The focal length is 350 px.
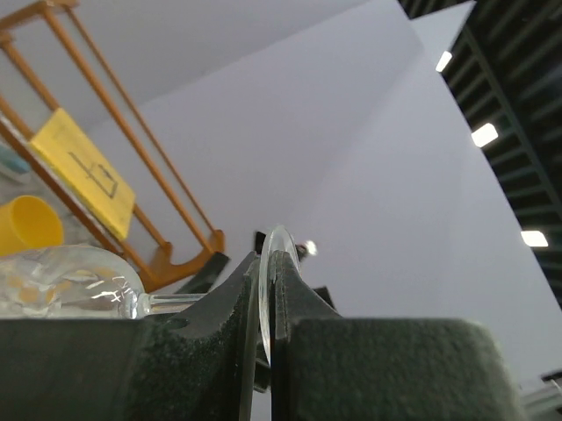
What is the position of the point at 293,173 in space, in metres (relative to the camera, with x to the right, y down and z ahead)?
(0.024, -0.106, 0.872)

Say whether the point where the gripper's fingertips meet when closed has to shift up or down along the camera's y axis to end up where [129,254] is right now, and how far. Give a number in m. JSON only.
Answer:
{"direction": "down", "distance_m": 0.058}

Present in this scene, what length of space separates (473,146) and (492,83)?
190.8 cm

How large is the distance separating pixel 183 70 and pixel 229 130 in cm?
19.1

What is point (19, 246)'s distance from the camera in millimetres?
417

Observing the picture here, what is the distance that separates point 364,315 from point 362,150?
0.40 metres

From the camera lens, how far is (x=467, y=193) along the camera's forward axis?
0.79m

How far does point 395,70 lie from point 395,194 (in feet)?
1.03

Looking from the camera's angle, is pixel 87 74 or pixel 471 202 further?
pixel 471 202

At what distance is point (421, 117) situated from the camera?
82.9 cm

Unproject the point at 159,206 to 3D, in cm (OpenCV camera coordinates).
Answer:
(-33.6, -2.3, 92.6)

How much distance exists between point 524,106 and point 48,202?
262.1cm

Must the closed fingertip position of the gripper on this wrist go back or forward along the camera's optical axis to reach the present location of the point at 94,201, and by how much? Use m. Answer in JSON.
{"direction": "forward", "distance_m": 0.425}

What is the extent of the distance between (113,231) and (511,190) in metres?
3.02

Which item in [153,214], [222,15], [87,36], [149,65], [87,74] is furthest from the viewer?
[153,214]

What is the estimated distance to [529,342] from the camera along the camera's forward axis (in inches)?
29.60

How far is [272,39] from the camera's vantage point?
90.0 cm

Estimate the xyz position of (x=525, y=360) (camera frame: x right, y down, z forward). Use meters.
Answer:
(0.533, 0.322, 0.751)

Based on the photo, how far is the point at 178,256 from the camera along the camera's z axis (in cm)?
90.2

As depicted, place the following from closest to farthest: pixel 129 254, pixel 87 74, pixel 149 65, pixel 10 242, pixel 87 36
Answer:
pixel 10 242, pixel 87 74, pixel 87 36, pixel 129 254, pixel 149 65

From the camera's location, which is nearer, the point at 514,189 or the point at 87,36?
the point at 87,36

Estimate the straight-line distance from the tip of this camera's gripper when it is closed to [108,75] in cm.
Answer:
55.4

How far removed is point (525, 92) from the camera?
2.16 m

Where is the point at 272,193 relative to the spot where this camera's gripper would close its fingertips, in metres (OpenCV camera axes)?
(-0.022, -0.074, 0.727)

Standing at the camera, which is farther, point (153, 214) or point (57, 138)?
point (153, 214)

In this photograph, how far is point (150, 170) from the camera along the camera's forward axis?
56.9 cm

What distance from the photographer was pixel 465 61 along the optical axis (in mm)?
2576
